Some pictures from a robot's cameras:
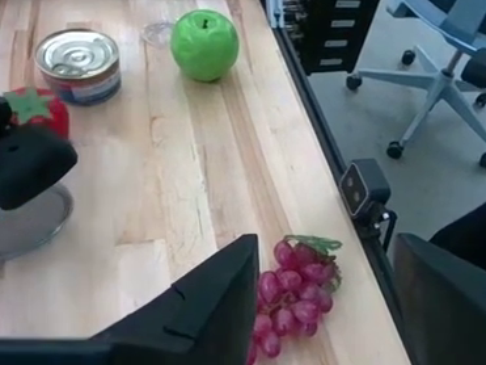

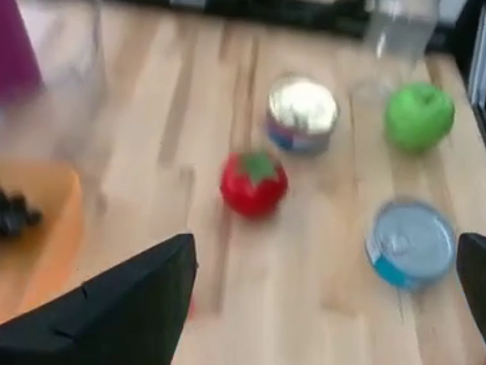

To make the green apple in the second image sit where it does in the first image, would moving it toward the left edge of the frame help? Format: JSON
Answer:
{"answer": "yes"}
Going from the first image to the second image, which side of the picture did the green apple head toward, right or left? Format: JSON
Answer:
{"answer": "right"}
